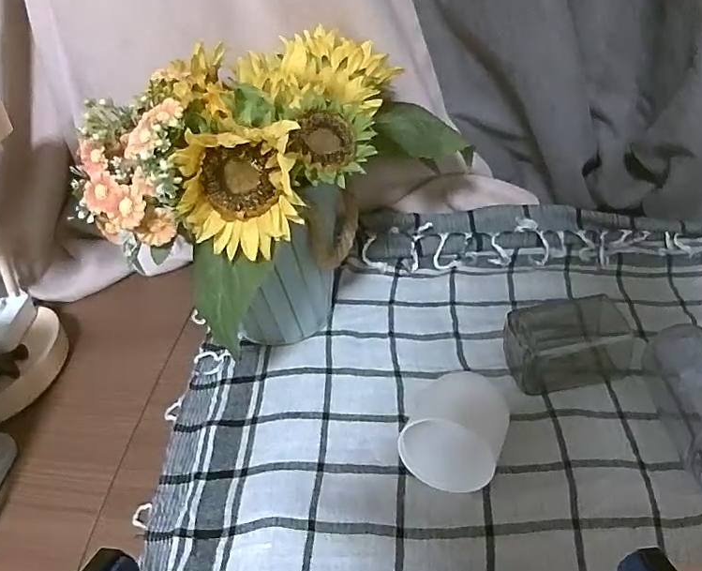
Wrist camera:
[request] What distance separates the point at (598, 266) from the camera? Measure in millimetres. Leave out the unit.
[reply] 594
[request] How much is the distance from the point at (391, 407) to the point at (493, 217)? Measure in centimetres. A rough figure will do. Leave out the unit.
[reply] 28
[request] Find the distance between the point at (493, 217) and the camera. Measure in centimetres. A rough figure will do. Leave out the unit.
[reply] 63
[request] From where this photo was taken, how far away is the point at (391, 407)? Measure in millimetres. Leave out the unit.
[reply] 459
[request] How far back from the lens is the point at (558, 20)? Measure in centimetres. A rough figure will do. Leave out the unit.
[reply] 47
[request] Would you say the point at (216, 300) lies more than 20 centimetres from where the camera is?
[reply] Yes.
